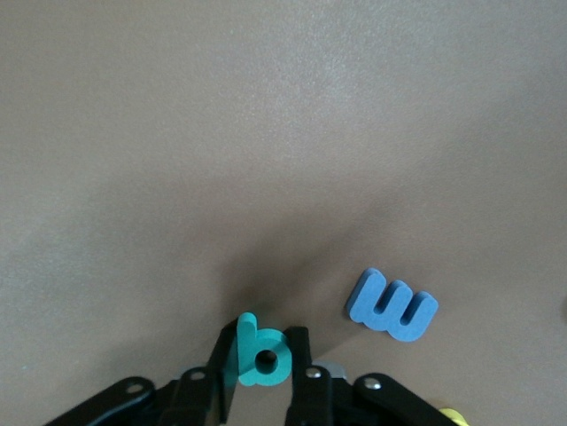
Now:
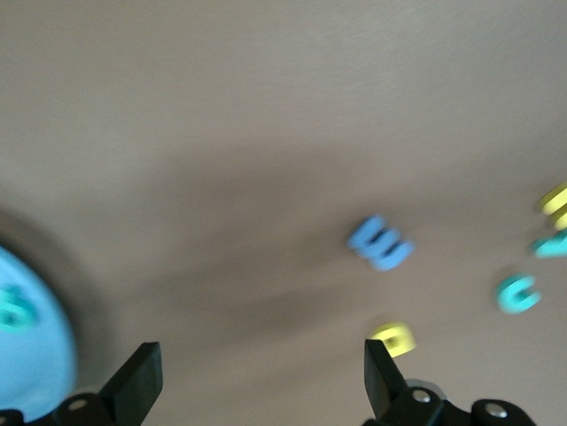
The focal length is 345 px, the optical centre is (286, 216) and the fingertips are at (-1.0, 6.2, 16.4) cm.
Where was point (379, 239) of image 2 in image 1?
[390, 300]
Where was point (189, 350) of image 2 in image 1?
out of view
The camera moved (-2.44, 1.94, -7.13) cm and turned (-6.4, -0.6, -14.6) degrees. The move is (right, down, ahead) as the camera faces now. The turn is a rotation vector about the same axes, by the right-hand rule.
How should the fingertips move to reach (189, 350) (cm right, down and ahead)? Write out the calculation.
Same point in image 1: out of view, so can't triangulate
Estimated depth ≈ 25.9 cm
Right of the camera = (x − centre x) × depth ÷ focal length = (189 − 286) × 25.9 ÷ 345 = -7.3 cm
Down from the camera = (y − centre y) × depth ÷ focal length = (350 − 216) × 25.9 ÷ 345 = 10.1 cm
Offset = (right, down, depth) − fingertips = (-7.3, 10.1, 25.9) − (-1.0, 6.2, 16.4) = (-6.3, 3.9, 9.5) cm
Between the fingers? no
